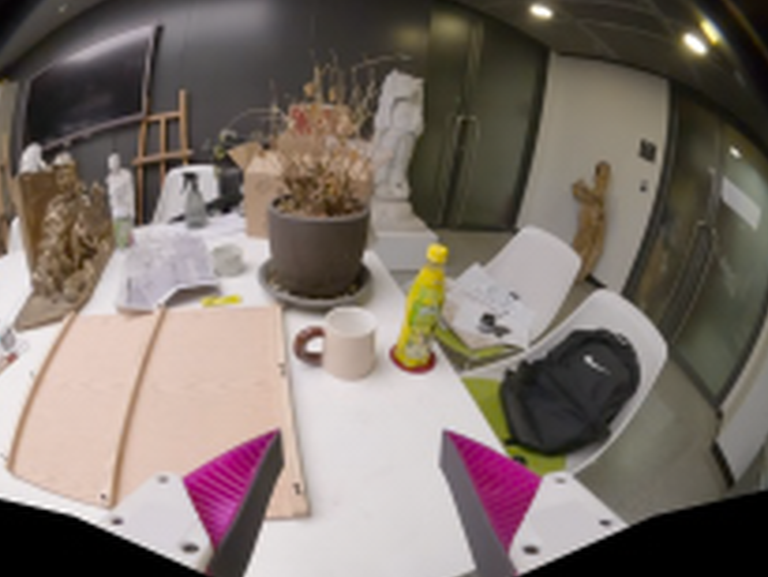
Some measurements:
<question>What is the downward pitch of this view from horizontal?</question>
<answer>roughly 30 deg</answer>
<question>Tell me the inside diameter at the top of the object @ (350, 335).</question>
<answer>roughly 7.8 cm</answer>
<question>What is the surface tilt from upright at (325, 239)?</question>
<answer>roughly 1 deg</answer>
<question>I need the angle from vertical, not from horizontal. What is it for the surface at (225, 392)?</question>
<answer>roughly 89 deg</answer>
